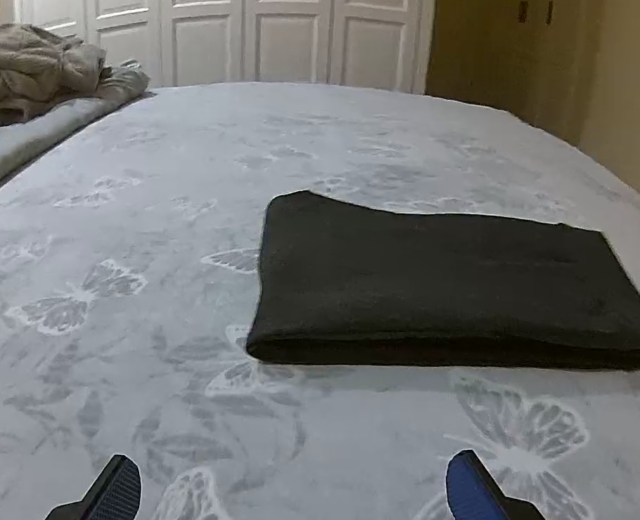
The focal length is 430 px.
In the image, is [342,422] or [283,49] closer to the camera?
[342,422]

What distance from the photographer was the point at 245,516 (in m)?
0.179

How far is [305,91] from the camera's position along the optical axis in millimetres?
1303

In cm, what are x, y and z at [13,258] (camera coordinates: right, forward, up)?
(-32.7, 38.7, 1.7)

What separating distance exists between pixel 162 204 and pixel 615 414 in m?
0.506

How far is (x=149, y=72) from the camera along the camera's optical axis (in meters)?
1.996

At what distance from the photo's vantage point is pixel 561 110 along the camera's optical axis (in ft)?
8.894

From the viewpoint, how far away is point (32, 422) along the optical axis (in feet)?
0.688

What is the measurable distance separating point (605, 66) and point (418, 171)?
2523mm

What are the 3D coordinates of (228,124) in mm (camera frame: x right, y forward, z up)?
(-183, 865, 287)

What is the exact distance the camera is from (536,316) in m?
0.281

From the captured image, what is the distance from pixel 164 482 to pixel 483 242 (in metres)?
0.322

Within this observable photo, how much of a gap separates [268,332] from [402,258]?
0.133 metres

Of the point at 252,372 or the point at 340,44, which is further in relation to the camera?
the point at 340,44

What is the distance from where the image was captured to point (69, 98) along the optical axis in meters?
1.002

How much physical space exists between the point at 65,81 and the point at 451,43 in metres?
3.596

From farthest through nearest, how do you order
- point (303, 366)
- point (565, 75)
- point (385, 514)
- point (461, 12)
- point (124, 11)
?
1. point (461, 12)
2. point (565, 75)
3. point (124, 11)
4. point (303, 366)
5. point (385, 514)

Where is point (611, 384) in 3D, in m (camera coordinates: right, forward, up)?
(0.229, 0.273, -0.083)

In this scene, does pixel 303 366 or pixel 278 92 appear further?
pixel 278 92

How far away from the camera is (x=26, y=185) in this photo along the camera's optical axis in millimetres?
585

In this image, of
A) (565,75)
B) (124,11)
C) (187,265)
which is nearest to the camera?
(187,265)

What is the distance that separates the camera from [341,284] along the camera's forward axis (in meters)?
0.305

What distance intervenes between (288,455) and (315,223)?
22.2 cm
